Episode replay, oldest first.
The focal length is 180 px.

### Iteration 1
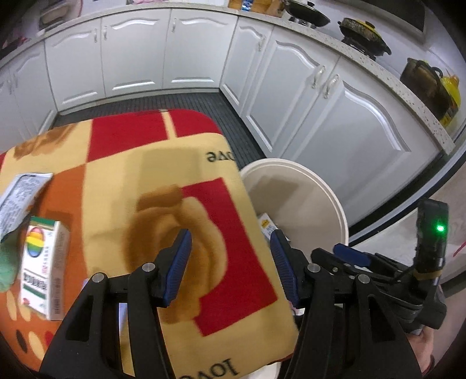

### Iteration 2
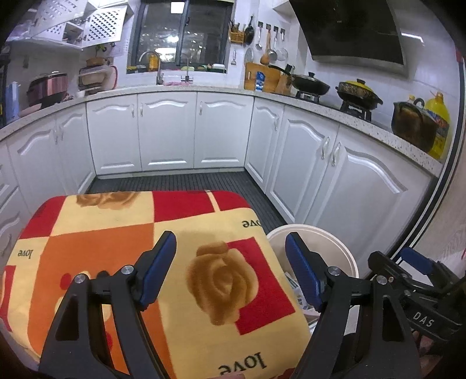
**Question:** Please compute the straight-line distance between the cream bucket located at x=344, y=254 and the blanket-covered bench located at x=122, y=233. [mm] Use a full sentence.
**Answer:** The real-world distance between the cream bucket located at x=344, y=254 and the blanket-covered bench located at x=122, y=233 is approximately 525 millimetres.

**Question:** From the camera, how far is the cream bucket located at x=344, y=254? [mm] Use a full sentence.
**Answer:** Relative to the camera, the cream bucket located at x=344, y=254 sits at a depth of 391 millimetres.

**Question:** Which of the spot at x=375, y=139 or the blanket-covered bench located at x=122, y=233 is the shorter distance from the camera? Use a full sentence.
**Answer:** The spot at x=375, y=139 and the blanket-covered bench located at x=122, y=233 differ in depth, and the closer of them is the blanket-covered bench located at x=122, y=233.

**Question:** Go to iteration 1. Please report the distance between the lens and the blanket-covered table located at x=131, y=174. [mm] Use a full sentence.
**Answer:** The image puts the blanket-covered table located at x=131, y=174 at a depth of 195 millimetres.

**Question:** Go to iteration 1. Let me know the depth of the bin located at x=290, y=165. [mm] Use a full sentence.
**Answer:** The bin located at x=290, y=165 is at a depth of 380 millimetres.

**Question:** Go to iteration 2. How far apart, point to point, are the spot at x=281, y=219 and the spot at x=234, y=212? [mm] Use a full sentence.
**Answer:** The spot at x=281, y=219 and the spot at x=234, y=212 sit about 873 millimetres from each other.

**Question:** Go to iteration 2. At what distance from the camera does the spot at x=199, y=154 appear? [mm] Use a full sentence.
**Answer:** From the lens, the spot at x=199, y=154 is about 1492 millimetres away.

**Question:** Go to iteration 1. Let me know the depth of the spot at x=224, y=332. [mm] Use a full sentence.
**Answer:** From the lens, the spot at x=224, y=332 is about 129 millimetres away.

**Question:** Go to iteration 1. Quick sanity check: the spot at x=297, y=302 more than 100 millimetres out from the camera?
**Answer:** No.

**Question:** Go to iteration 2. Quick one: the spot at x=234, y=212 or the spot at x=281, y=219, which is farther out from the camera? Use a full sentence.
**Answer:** Between the spot at x=281, y=219 and the spot at x=234, y=212, the greater distance from the camera belongs to the spot at x=281, y=219.

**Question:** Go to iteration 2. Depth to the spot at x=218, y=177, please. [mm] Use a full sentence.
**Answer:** The spot at x=218, y=177 sits 1564 millimetres from the camera.

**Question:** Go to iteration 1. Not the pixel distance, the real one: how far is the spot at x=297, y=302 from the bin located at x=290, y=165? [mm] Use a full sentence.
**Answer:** A straight line from the spot at x=297, y=302 to the bin located at x=290, y=165 would be 349 millimetres long.

